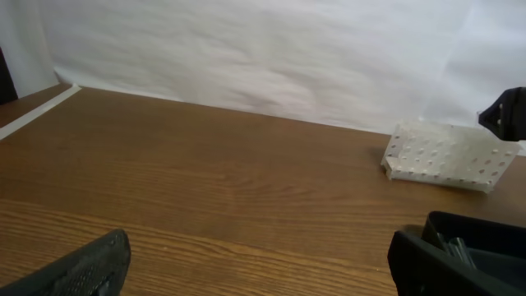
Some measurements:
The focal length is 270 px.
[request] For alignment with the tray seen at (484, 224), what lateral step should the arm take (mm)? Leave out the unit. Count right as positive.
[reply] +263
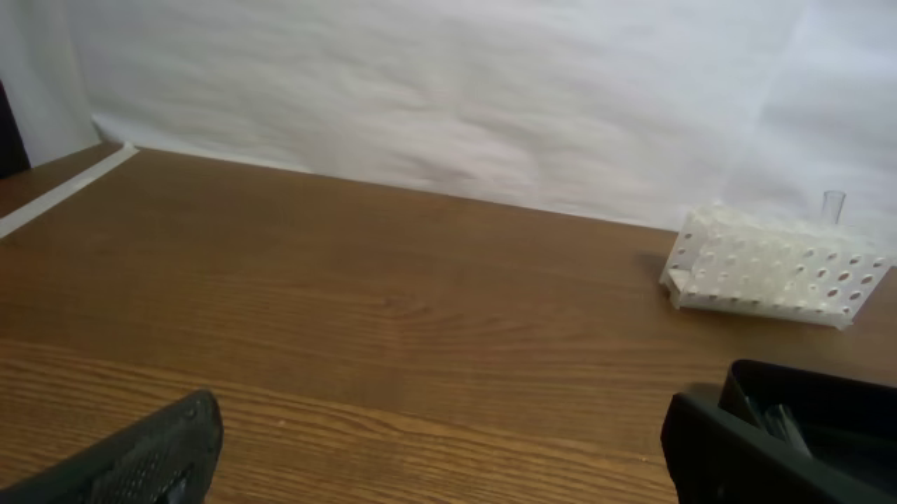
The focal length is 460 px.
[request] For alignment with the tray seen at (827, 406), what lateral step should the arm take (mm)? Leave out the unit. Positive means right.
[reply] +269
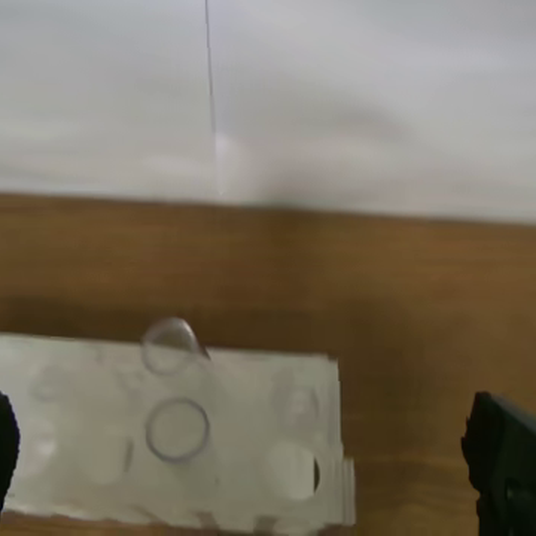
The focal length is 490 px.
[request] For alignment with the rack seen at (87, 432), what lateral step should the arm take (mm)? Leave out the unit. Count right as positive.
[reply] -52
